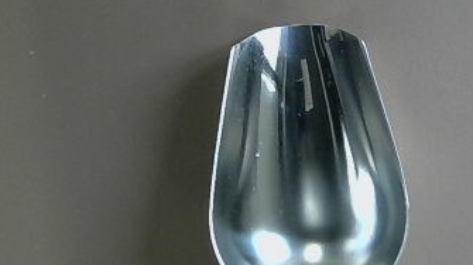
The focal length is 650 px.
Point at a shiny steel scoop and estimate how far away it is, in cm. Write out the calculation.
Position in the image: (309, 183)
Opposite edges: (209, 223), (407, 223)
Apparent span = 407 - 209 = 198 px
Real span ≈ 9.7 cm
Distance = focal length * real span / apparent span = 650 * 9.7 / 198 = 31.8 cm
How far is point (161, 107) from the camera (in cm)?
35.8
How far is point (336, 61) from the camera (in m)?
0.339
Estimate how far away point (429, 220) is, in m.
0.359
